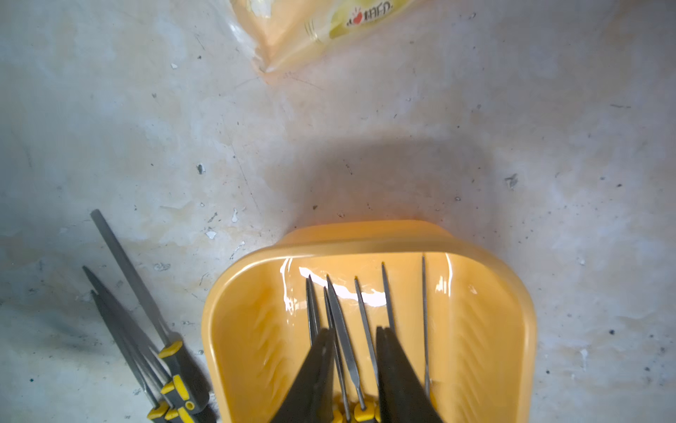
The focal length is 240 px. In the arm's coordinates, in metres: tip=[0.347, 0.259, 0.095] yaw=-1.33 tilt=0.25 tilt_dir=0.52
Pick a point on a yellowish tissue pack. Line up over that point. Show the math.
Yellowish tissue pack: pixel (285, 32)
Going straight down, the gripper lands at: (356, 254)
Error right in the picture: about -0.036 m
Error up in the picture: about 0.122 m
Picture right, in the arm's axes = (cos(yaw), sin(yaw)) = (cos(-1.33), sin(-1.33)) = (0.238, -0.971)
Picture up, in the arm's axes = (-sin(yaw), cos(yaw)) = (0.971, 0.238)
Move = error right * picture right + error up * picture up = -0.036 * (0.238, -0.971) + 0.122 * (0.971, 0.238) = (0.110, 0.064) m
Goal = tip + move = (0.347, 0.259) + (0.110, 0.064) = (0.457, 0.323) m
Length of the move = sqrt(0.110^2 + 0.064^2) = 0.127 m
Lined up before moving (within 0.02 m)? 0.127 >= 0.02, so no
